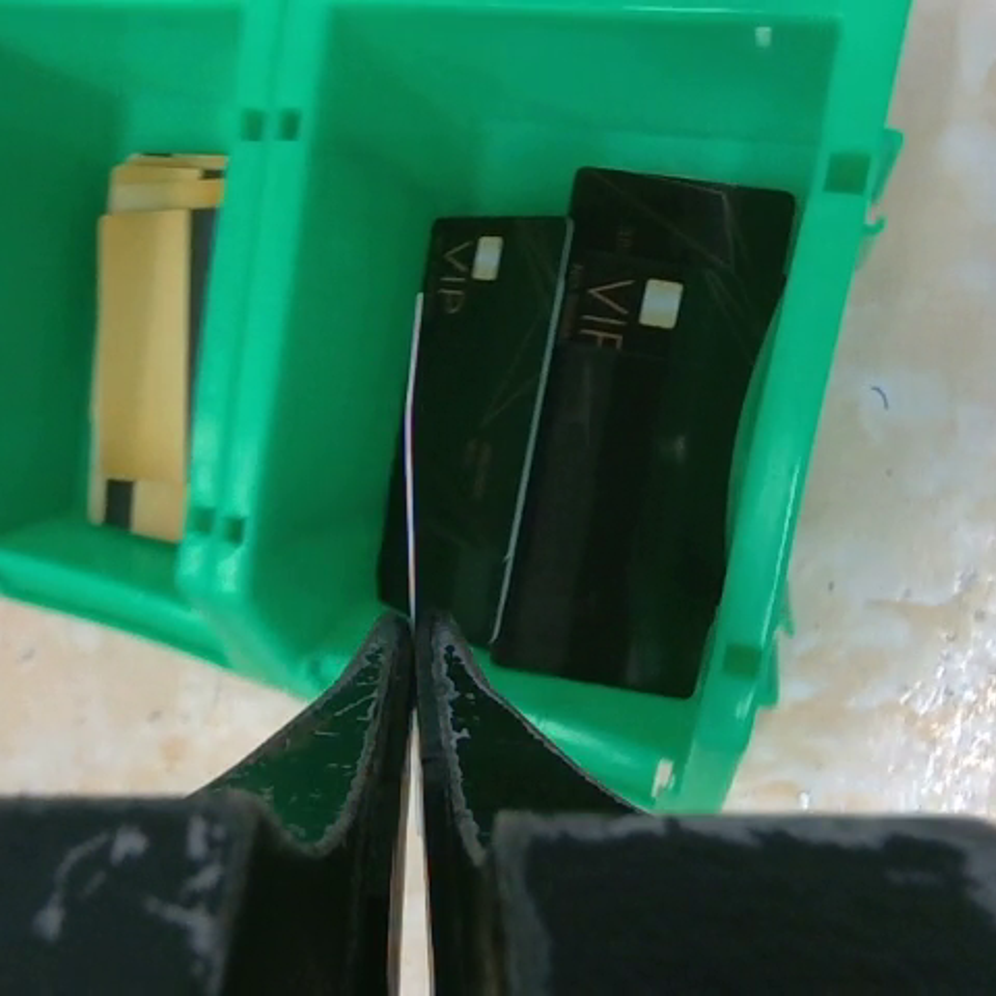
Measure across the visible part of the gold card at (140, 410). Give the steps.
Actual span ≈ 10.2 cm
Edge pixels: (137, 533), (145, 211)
Apparent span = √((145 - 137)² + (533 - 211)²) = 322 px
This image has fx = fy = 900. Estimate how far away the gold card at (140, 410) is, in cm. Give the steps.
Distance from the camera = focal length · actual span / apparent span = 900 · 10.2 / 322 = 28.5 cm
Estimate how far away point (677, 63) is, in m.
0.18
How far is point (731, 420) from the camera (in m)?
0.22
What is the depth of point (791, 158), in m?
0.21
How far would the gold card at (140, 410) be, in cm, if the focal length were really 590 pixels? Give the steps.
Distance from the camera = focal length · actual span / apparent span = 590 · 10.2 / 322 = 18.7 cm
